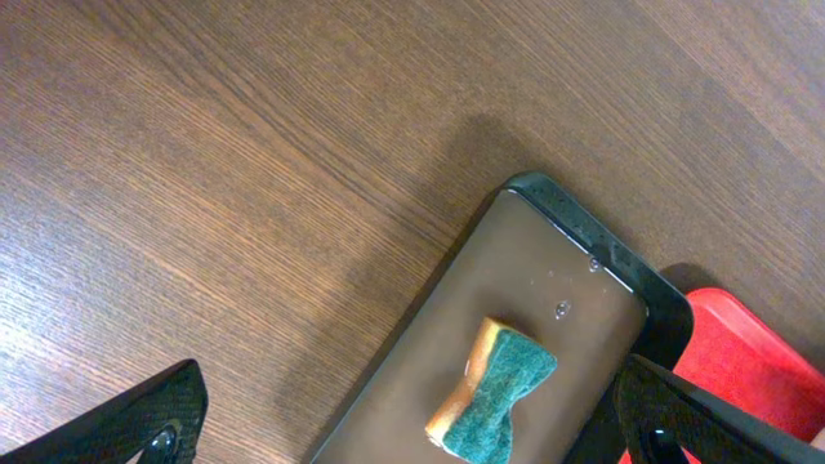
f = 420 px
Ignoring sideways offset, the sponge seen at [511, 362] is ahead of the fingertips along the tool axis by 14.3 cm.
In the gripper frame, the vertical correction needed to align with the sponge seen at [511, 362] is 12.9 cm down.
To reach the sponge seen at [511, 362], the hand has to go right.
